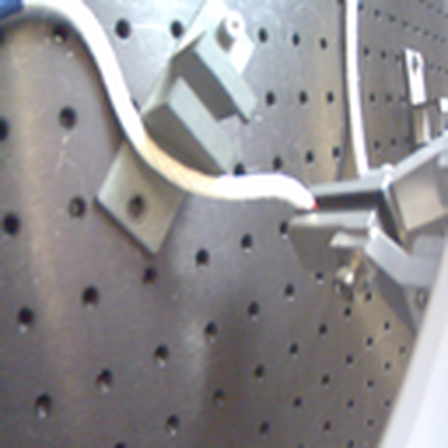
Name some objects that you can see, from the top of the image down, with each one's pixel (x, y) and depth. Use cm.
gray metal bracket: [414, 64]; 27.4 cm
small metal plate: [414, 64]; 27.4 cm
gray metal bracket: [201, 85]; 13.3 cm
white cable: [358, 148]; 22.0 cm
white cable: [250, 187]; 13.4 cm

